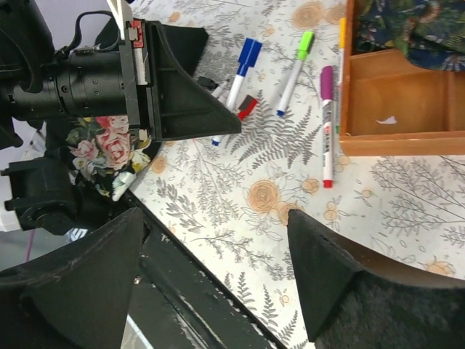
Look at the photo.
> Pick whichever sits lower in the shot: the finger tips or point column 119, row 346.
In the shot, point column 119, row 346 appears lower than the finger tips.
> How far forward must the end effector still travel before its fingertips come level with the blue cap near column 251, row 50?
The approach depth from the fingertips to the blue cap near column 251, row 50 is about 7.4in.
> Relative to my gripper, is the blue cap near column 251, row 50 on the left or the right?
From the hand's current position, the blue cap near column 251, row 50 is to the right.
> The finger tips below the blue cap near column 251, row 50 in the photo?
Yes.
